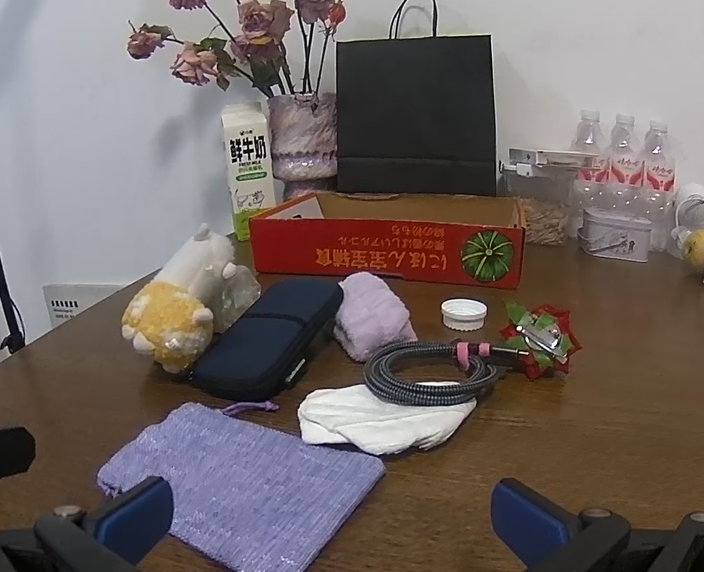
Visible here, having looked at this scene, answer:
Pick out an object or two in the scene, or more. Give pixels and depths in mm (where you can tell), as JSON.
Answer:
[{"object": "lilac knitted pouch", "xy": [247, 491], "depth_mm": 232}, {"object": "coiled cable", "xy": [431, 375]}, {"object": "wooden table", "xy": [660, 452], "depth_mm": 245}, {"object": "white cloth", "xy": [385, 418], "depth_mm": 276}]

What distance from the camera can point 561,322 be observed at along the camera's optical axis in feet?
1.124

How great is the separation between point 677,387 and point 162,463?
1.218 ft

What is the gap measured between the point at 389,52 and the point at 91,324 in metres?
0.573

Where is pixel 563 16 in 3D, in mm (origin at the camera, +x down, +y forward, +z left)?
(-472, 684, -354)

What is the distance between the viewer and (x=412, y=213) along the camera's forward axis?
2.457 ft

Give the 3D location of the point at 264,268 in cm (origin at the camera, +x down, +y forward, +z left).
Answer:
(-2.2, 60.1, 10.8)

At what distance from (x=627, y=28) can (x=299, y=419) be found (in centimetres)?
81.6

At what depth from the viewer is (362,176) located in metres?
0.771

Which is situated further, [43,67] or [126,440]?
[43,67]

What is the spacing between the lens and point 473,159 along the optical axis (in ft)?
2.308

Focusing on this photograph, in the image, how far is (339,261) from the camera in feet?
1.864

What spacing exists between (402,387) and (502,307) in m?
0.217

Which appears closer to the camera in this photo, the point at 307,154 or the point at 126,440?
the point at 126,440

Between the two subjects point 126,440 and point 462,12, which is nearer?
point 126,440

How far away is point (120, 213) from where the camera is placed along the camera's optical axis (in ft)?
3.530

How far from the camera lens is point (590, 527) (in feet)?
0.245

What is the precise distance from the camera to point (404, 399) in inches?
11.45
